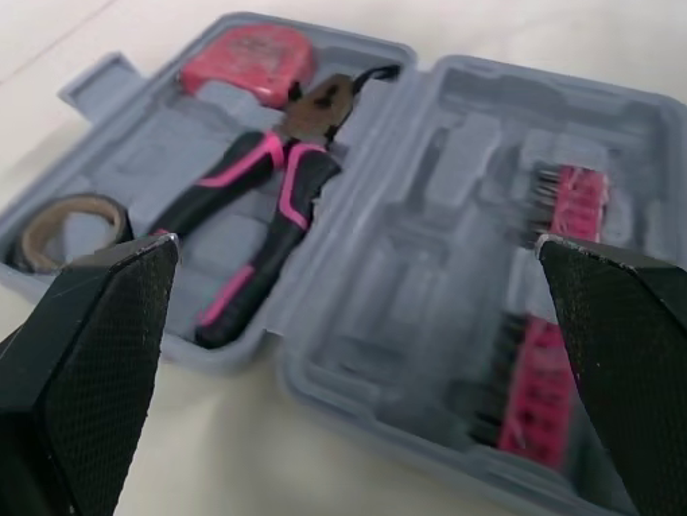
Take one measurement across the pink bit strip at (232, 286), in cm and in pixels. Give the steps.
Physical size ≈ 2.7 cm
Edges: (202, 325), (250, 265)
Size in pixels = √((250 − 202)² + (325 − 265)²) = 77 px
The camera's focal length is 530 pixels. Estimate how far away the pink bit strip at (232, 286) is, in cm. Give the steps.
Distance = focal length × physical size ÷ size in pixels = 530 × 2.7 ÷ 77 = 18.6 cm
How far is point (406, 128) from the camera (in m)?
0.238
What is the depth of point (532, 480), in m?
0.136
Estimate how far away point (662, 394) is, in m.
0.067
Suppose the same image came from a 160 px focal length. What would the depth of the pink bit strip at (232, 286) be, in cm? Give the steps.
Distance = focal length × physical size ÷ size in pixels = 160 × 2.7 ÷ 77 = 5.6 cm
